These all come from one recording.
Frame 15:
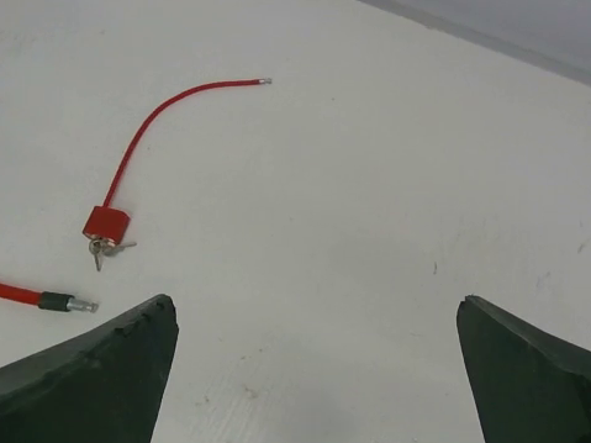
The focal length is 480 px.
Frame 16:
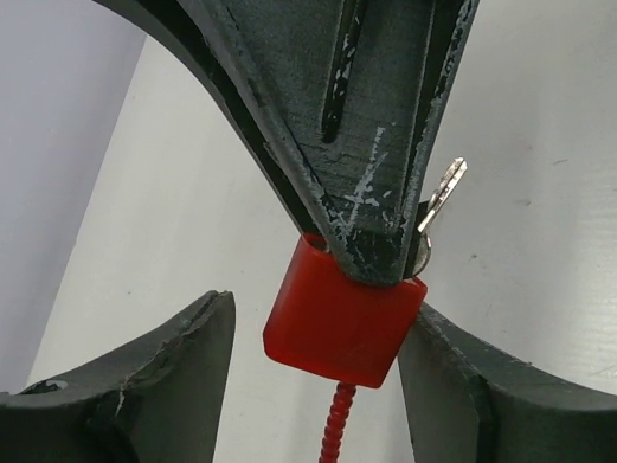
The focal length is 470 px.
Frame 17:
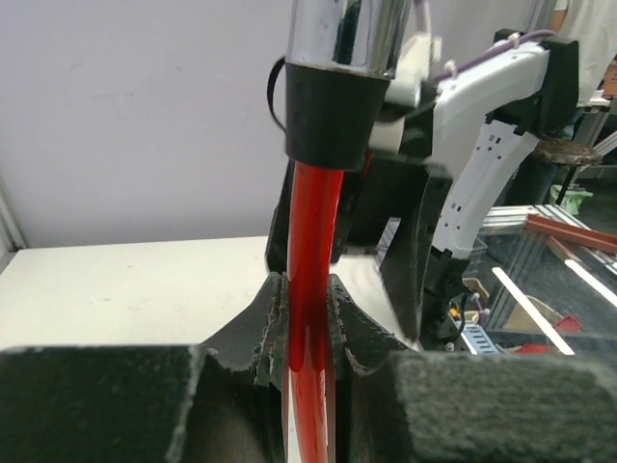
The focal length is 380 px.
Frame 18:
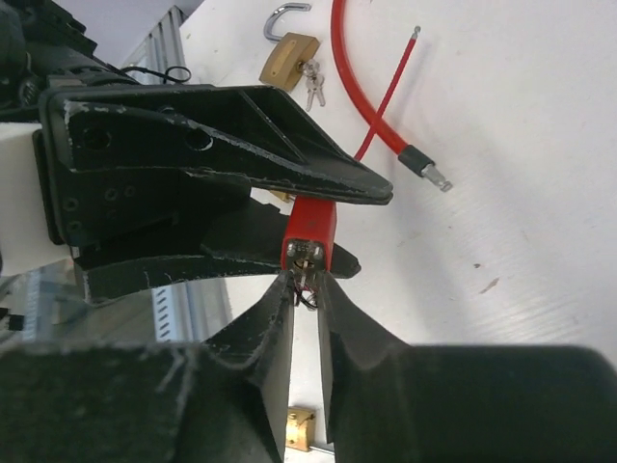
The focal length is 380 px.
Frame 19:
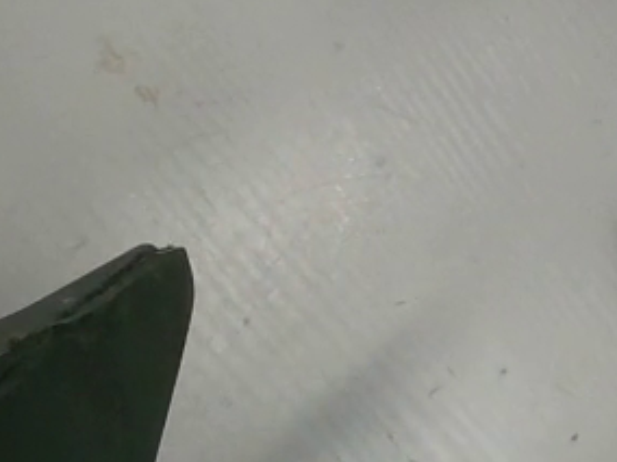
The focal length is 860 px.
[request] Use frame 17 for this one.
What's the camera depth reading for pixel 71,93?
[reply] 64.2 cm
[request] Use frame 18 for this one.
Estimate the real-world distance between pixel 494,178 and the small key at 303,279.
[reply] 19.3 cm
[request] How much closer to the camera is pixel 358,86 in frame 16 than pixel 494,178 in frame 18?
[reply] 17.5 cm
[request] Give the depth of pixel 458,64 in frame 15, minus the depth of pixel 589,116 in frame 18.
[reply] 30.8 cm
